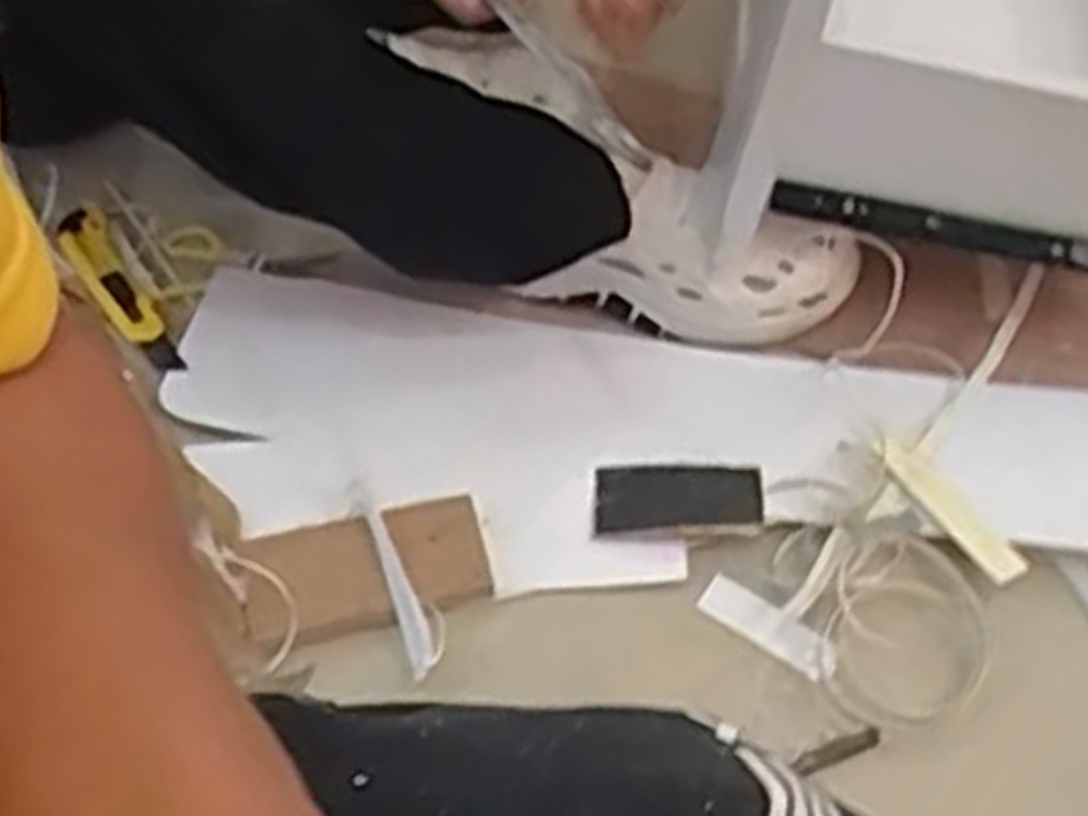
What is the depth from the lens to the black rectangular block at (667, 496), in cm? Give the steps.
Opposite edges: (591, 503), (764, 495)
Actual size parallel to the image plane ≈ 10.7 cm
Apparent size = sqrt((764 - 591)^2 + (503 - 495)^2) = 173 px
Focal length ≈ 1410 px
Distance = focal length * actual size / apparent size = 1410 * 10.7 / 173 = 87.2 cm
